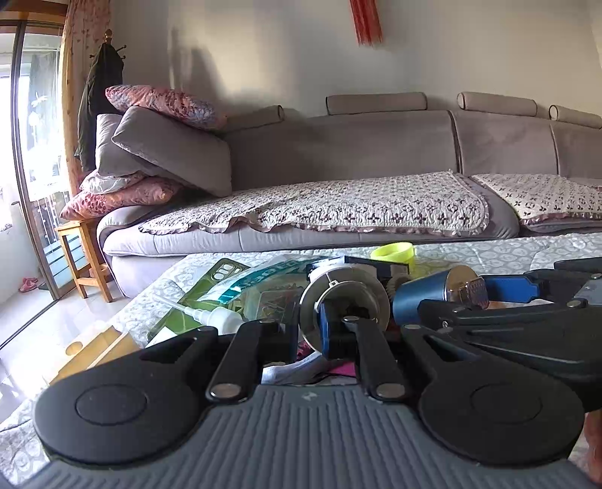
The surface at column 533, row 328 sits 0.072 m from the camera.
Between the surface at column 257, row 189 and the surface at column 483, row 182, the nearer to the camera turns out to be the surface at column 483, row 182.
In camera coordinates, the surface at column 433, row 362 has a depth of 0.066 m.
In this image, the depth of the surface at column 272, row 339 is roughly 0.090 m.
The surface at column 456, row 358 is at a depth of 0.071 m.
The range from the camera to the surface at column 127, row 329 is 0.201 m.
